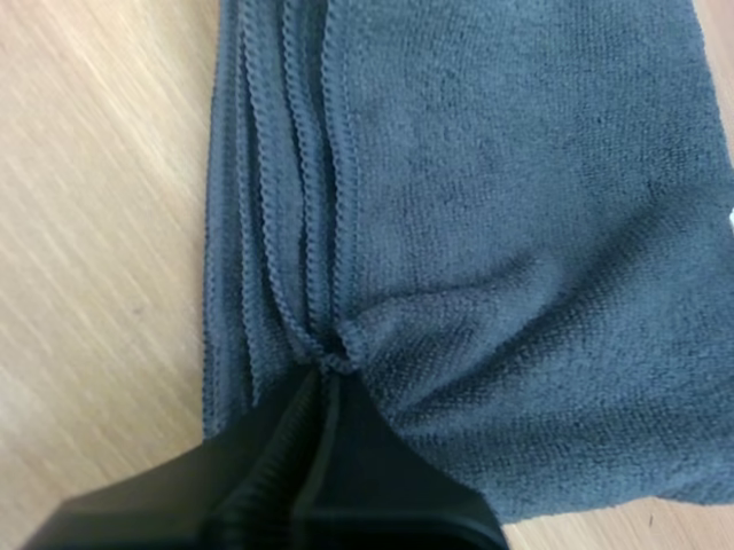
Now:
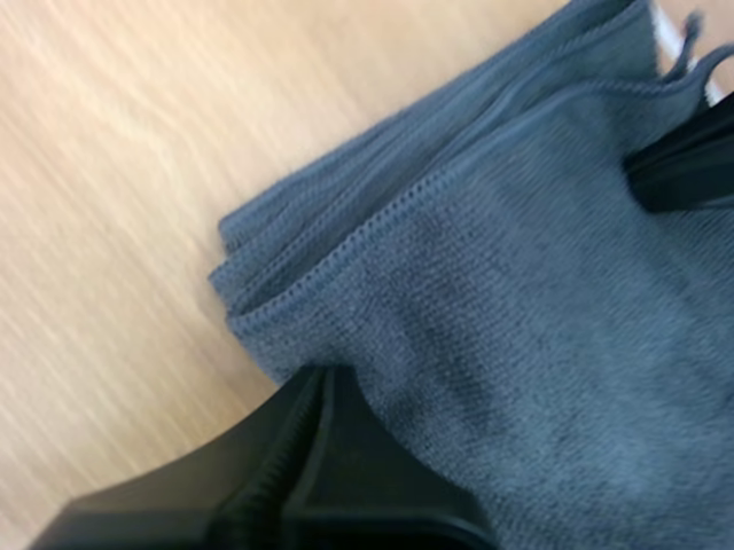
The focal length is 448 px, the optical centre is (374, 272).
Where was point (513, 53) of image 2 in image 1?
out of view
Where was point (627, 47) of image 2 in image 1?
out of view
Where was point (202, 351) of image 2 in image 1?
[171, 202]
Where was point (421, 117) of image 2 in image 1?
out of view
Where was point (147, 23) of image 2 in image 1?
out of view
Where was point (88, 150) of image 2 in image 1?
out of view
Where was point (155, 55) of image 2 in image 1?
out of view
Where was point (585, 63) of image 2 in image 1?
out of view
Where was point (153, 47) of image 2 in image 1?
out of view
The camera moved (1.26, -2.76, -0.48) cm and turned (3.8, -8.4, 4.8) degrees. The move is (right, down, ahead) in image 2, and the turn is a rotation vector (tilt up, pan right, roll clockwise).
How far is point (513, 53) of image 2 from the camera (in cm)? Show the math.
In image 1: out of view, so can't triangulate
Depth by eye ~ 15.8 cm
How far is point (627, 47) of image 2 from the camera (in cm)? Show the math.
In image 1: out of view, so can't triangulate
Depth by eye ~ 17.0 cm
